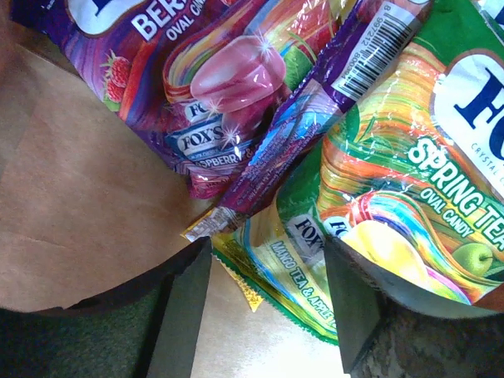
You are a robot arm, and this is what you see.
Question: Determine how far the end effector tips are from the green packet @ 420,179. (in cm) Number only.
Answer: 7.1

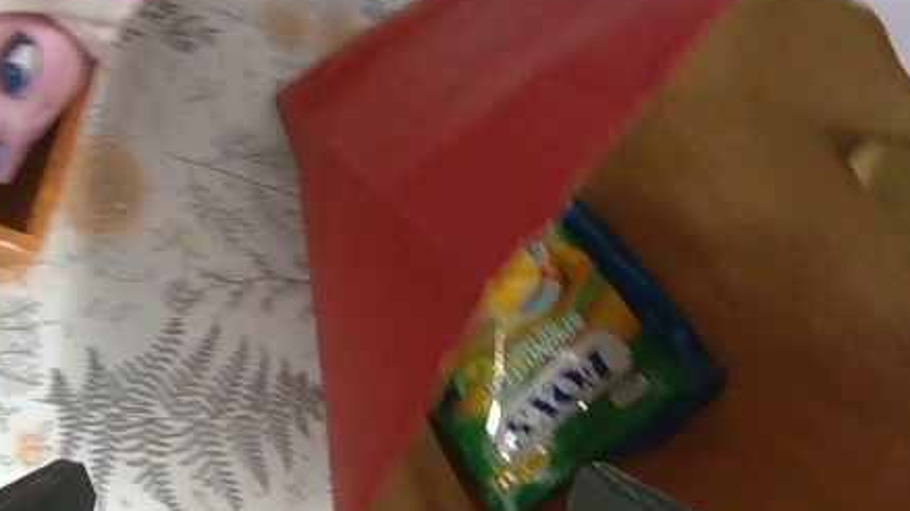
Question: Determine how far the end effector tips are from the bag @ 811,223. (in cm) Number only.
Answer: 24.8

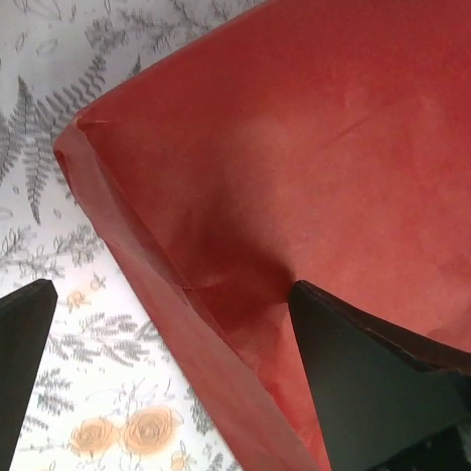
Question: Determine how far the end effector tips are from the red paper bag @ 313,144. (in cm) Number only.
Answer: 7.7

